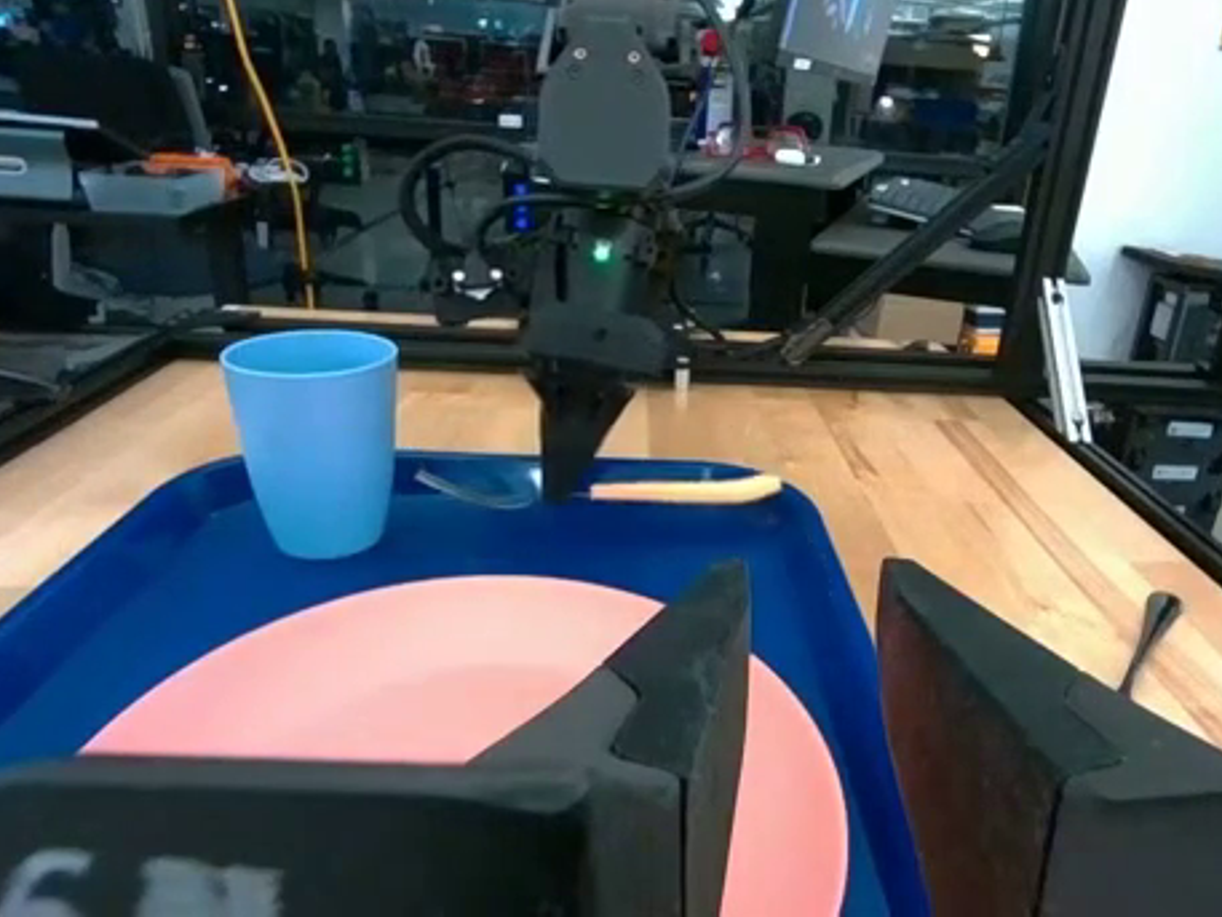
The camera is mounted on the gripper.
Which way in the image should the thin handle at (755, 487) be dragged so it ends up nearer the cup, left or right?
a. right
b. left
b.
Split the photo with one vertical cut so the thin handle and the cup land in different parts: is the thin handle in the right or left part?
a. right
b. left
a.
